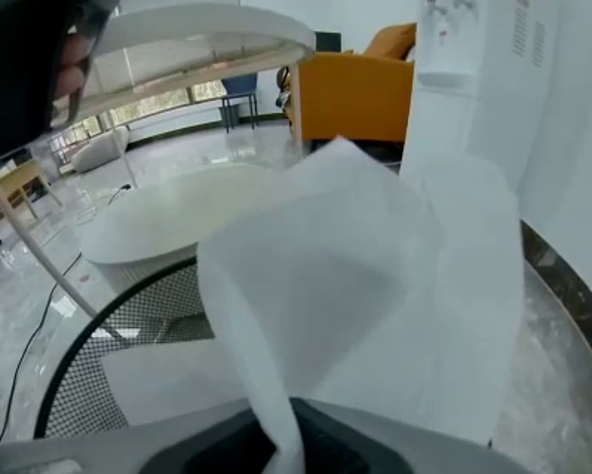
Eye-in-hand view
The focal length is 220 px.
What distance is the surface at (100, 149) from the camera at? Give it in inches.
97.2 inches
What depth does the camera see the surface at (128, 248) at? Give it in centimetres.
31.1 centimetres
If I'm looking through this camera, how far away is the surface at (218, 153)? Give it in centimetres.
177.0 centimetres
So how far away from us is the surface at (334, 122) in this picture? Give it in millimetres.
1073 millimetres
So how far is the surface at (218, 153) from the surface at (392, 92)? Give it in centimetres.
132.7 centimetres
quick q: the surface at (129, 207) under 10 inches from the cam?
no
